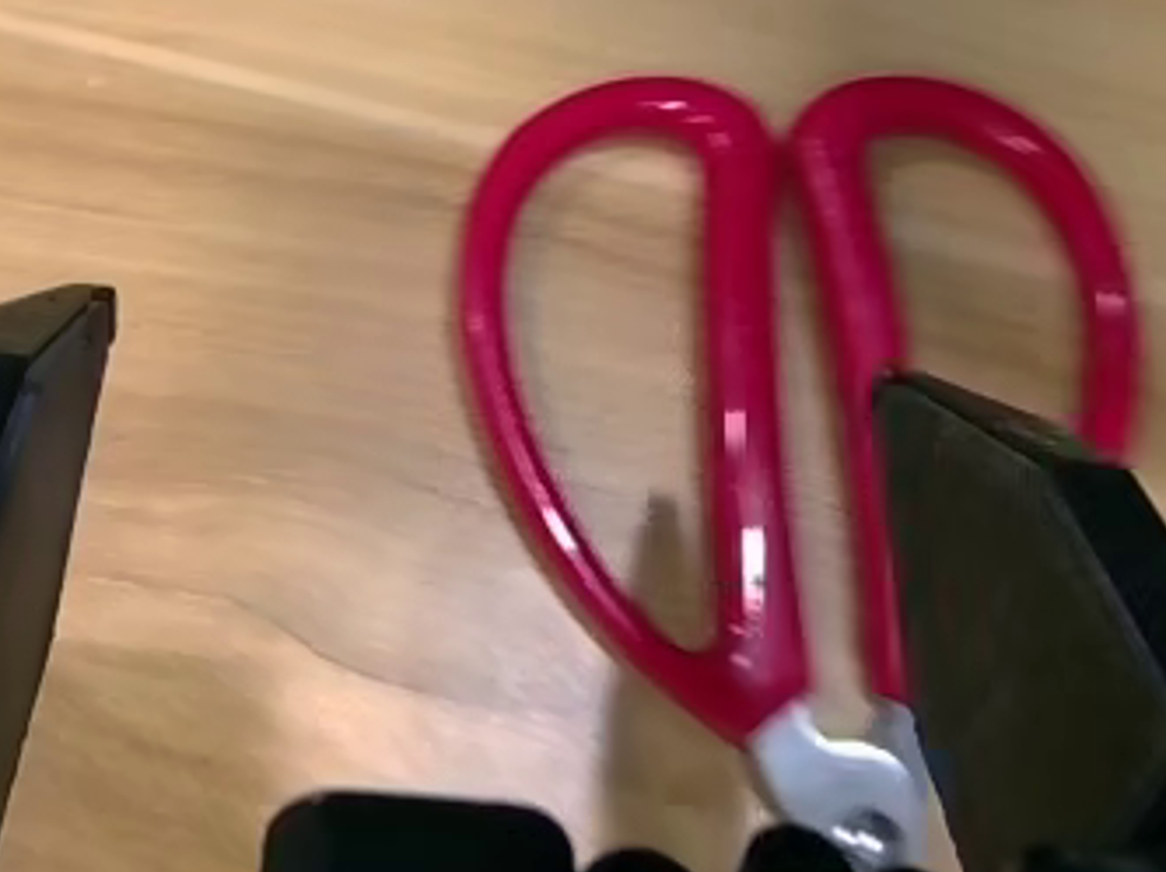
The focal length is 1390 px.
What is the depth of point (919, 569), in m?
0.112
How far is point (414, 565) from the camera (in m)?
0.158
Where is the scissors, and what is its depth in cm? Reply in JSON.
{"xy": [747, 684], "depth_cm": 14.8}
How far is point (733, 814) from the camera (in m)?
0.147
